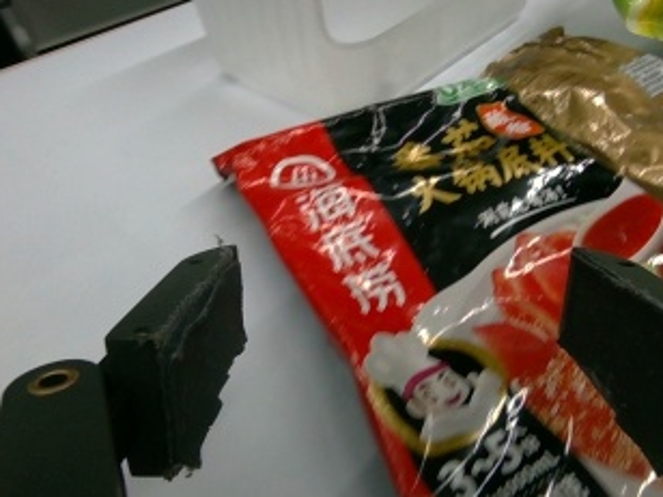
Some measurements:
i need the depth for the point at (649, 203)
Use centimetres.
17.3 centimetres or so.

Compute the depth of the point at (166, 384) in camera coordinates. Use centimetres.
Roughly 6.6 centimetres from the viewpoint.

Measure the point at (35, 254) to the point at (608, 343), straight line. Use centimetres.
Estimated: 22.9 centimetres.

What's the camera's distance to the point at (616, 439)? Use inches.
That's 4.1 inches.

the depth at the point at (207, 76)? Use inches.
It's about 12.6 inches away.

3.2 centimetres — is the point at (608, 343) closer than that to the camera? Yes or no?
No.

